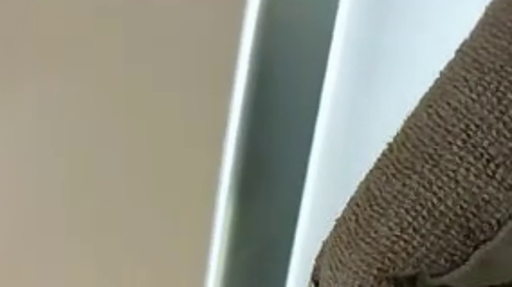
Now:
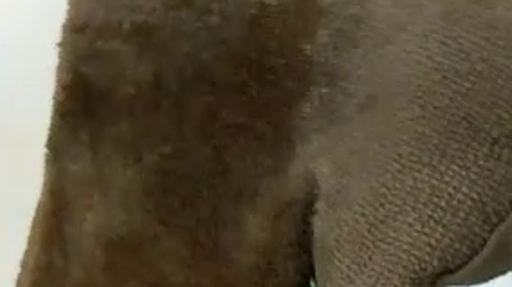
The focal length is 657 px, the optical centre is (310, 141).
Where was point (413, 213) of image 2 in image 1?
moved
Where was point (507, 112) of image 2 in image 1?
moved
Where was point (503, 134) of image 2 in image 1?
moved
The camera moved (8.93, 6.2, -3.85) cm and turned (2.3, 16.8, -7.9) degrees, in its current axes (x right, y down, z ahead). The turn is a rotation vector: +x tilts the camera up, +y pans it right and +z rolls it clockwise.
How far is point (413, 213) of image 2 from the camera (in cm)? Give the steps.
In image 1: it moved, so can't triangulate
Estimated depth ~ 11.5 cm
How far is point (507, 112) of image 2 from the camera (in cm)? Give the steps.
In image 1: it moved, so can't triangulate
Estimated depth ~ 11.3 cm
